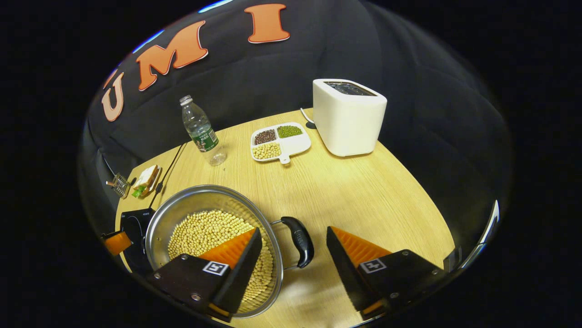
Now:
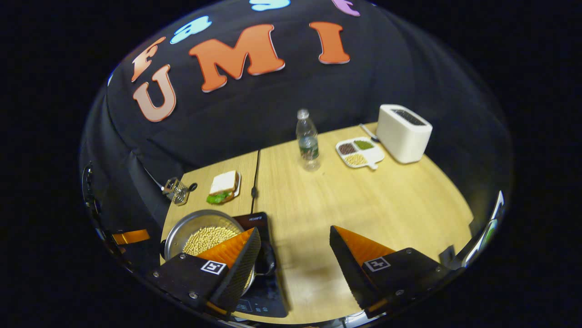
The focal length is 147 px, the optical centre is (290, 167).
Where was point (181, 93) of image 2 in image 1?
[126, 94]
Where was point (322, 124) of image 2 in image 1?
[255, 111]
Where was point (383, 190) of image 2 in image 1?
[291, 196]
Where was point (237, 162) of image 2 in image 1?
[165, 156]
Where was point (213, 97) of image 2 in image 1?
[148, 94]
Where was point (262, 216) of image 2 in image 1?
[150, 212]
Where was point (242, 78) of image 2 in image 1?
[169, 73]
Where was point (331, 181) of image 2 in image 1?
[226, 179]
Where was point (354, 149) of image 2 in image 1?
[273, 137]
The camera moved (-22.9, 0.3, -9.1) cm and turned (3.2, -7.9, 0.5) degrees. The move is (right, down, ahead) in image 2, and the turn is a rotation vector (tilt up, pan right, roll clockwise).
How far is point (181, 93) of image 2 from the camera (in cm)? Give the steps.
Match in image 1: (126, 94)
Lens distortion: too large to triangulate
Estimated depth ≈ 41.9 cm
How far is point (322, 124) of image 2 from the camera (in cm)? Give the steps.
Match in image 1: (255, 111)
Lens distortion: too large to triangulate
Estimated depth ≈ 65.5 cm
